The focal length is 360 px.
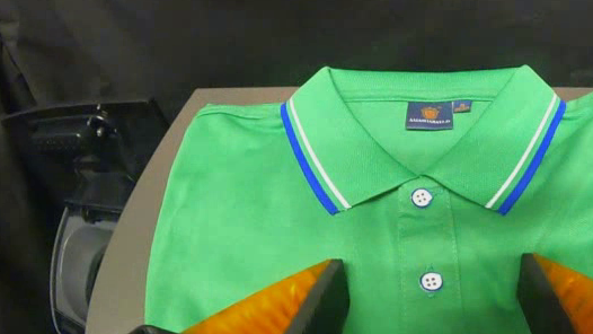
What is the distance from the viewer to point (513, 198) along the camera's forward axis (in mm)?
137

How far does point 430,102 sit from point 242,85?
62.4cm

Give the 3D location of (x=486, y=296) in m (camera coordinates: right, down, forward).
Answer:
(0.068, 0.061, 0.120)

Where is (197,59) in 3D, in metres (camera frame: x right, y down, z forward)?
(-0.223, -0.241, 0.720)

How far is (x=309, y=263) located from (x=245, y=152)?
0.087m

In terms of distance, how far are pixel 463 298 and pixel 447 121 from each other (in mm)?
104

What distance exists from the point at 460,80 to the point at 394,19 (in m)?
0.444

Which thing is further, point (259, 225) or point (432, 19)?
point (432, 19)

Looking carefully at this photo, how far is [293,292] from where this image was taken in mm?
128

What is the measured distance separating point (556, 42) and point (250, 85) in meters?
0.624

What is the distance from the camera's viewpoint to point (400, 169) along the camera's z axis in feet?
0.538

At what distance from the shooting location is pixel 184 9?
61.6 centimetres

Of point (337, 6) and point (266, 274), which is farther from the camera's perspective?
point (337, 6)

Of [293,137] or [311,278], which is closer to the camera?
[311,278]

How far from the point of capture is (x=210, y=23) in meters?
0.634

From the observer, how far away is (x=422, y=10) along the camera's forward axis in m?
0.528

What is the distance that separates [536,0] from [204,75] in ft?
2.225

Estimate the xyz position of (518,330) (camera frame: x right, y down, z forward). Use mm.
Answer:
(75, 77, 108)

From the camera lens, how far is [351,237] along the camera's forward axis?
0.157 m

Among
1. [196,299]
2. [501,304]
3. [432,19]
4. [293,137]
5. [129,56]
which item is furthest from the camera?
[129,56]

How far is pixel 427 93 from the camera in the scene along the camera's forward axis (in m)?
0.188

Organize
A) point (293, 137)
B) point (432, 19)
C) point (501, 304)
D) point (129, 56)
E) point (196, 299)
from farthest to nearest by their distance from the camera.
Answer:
point (129, 56), point (432, 19), point (293, 137), point (196, 299), point (501, 304)

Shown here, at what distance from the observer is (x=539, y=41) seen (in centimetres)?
51.0
